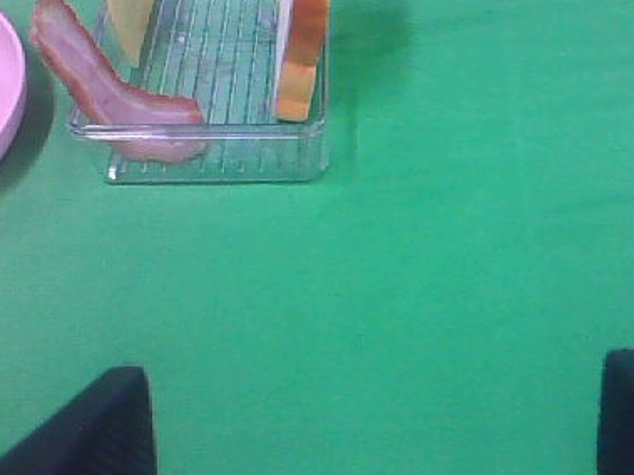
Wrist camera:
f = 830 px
> Under 100 cm from the camera, pixel column 54, row 69?
Yes.
> Depth check: is pixel column 62, row 355 in front of pixel column 102, row 166 from the camera's point of view?
Yes.
> Between pixel column 439, row 169 and pixel column 623, row 316, which is at greater depth?
pixel column 439, row 169
> Less than 100 cm from the camera: is that where pixel column 66, row 301 is?
Yes.
